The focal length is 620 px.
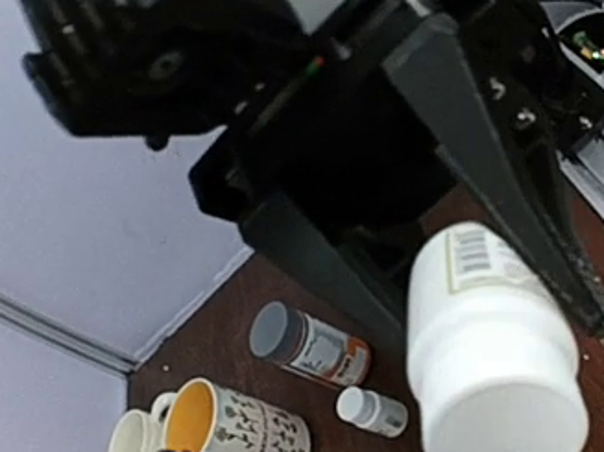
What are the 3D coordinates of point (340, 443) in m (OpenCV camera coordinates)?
(0.031, 0.205, 0.562)

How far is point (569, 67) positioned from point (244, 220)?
0.485 m

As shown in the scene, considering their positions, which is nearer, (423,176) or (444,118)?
(444,118)

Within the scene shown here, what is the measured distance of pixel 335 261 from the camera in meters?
0.150

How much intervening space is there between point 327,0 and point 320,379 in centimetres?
45.2

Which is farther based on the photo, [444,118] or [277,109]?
[277,109]

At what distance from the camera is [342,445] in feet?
1.831

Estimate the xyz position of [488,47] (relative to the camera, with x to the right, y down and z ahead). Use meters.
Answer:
(0.046, -0.045, 0.147)

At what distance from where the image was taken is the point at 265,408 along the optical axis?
0.570 metres

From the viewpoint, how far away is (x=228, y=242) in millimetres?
919

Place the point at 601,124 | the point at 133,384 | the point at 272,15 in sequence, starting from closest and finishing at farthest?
the point at 272,15
the point at 601,124
the point at 133,384

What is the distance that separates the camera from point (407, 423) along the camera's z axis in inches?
20.21

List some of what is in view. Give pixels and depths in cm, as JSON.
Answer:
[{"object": "small white bottle", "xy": [374, 410], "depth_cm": 49.2}, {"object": "grey-capped bottle", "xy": [307, 345], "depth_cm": 53.0}, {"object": "mug", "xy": [239, 438], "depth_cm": 52.8}]

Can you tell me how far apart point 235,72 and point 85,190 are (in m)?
0.759

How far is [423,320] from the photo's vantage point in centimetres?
11.9

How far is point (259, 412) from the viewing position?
55.8 cm

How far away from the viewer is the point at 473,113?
0.130m

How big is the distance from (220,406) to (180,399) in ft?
0.231
